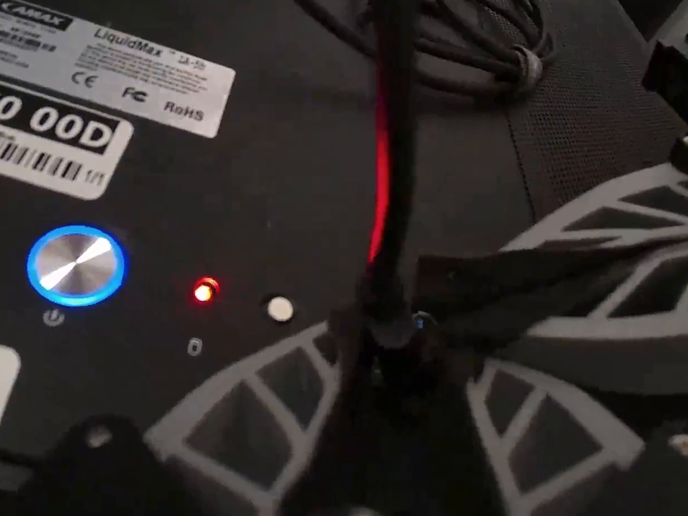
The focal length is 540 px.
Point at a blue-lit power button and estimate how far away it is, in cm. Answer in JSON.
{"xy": [75, 261], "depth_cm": 9.9}
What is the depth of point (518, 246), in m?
0.109
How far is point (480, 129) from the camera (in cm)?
19.5
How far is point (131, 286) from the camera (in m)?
0.101
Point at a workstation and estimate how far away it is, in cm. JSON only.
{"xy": [70, 199], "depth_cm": 10.6}
